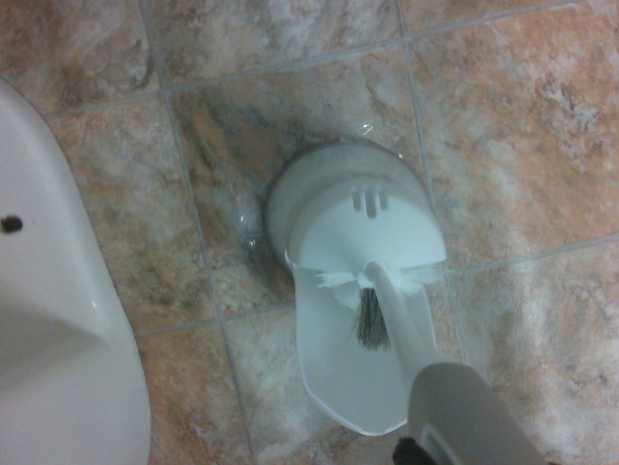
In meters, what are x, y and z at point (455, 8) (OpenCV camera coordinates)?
(0.113, -0.175, 0.479)

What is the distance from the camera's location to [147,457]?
54.4 centimetres

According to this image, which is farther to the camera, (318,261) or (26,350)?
(26,350)

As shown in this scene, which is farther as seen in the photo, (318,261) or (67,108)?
(67,108)

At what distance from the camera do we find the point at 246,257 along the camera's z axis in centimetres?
51.6

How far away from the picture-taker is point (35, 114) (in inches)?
19.26

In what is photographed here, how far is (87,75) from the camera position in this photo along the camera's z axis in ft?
1.591

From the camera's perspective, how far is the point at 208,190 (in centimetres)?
50.4

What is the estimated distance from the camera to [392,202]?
0.341 m

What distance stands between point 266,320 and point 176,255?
0.094m

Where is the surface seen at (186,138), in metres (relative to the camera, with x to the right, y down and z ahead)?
(-0.100, -0.076, 0.497)

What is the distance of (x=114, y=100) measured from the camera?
0.489m

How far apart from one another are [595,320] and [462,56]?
0.817ft

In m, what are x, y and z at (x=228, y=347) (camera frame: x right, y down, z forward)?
(-0.070, 0.099, 0.528)

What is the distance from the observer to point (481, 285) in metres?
0.520

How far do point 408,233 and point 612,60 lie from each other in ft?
0.905

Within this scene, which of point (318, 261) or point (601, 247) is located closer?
point (318, 261)

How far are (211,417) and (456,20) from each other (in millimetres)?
389

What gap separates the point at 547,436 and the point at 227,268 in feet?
1.037

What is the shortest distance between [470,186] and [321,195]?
7.27 inches

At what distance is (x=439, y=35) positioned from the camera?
482 mm
